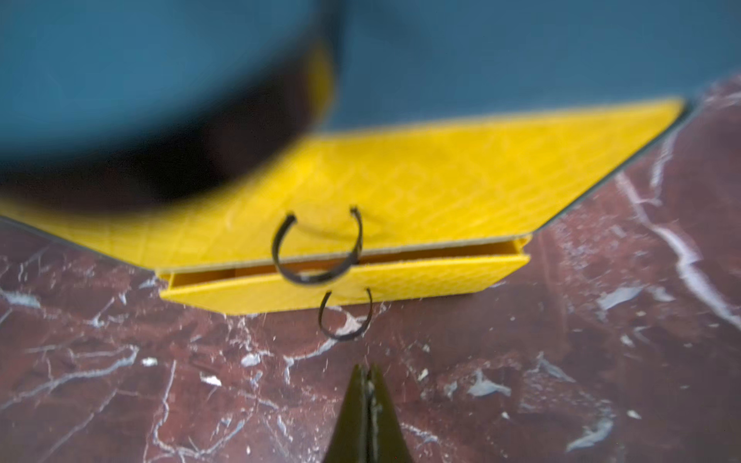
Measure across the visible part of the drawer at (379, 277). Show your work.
Physical size ≈ 18.5 cm
Edge pixels: (165, 299), (526, 262)
Apparent size = sqrt((526 - 165)^2 + (299 - 262)^2) = 363 px
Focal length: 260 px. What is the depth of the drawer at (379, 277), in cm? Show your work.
Distance = focal length * physical size / apparent size = 260 * 18.5 / 363 = 13.3 cm
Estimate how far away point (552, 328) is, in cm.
17.8
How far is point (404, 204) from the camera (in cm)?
9.1
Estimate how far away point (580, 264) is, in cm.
19.4
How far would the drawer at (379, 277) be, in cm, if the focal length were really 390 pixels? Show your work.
Distance = focal length * physical size / apparent size = 390 * 18.5 / 363 = 19.9 cm
